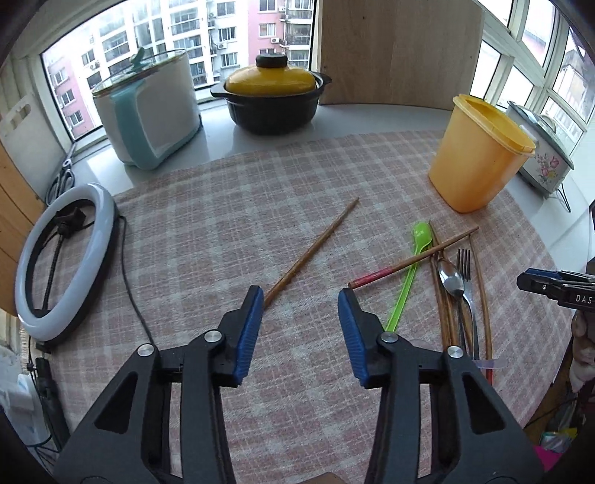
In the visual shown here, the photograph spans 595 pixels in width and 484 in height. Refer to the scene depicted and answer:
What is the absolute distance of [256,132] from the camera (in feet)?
1.10

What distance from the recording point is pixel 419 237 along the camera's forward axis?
23.8cm

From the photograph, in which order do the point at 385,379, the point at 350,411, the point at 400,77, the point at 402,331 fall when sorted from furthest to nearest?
the point at 400,77
the point at 402,331
the point at 350,411
the point at 385,379

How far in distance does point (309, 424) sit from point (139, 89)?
39.4 cm

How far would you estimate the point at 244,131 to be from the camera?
13.63 inches

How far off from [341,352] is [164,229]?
227 mm

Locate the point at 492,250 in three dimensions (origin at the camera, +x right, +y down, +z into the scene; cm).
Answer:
(27.7, 2.2, 24.0)

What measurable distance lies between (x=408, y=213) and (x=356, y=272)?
0.11 meters

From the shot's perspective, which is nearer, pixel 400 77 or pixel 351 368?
pixel 351 368

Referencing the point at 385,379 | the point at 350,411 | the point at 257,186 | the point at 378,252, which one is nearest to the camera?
the point at 385,379

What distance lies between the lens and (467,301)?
0.20 metres

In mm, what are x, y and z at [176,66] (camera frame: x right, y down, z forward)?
(-171, -236, 221)

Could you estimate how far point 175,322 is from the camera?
0.588 ft

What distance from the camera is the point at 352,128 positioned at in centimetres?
37.0

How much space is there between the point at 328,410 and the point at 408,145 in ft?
1.33

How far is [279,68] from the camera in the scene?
0.28 meters

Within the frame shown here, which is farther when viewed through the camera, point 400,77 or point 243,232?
point 400,77

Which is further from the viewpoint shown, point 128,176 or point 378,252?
point 128,176

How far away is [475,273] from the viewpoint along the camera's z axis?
0.726 ft

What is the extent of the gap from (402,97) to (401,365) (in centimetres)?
59.6

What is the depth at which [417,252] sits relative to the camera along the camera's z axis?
0.23 meters

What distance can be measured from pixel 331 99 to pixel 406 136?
6.77 inches

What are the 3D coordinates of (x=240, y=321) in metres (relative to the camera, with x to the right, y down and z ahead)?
(-0.024, 0.036, 0.088)
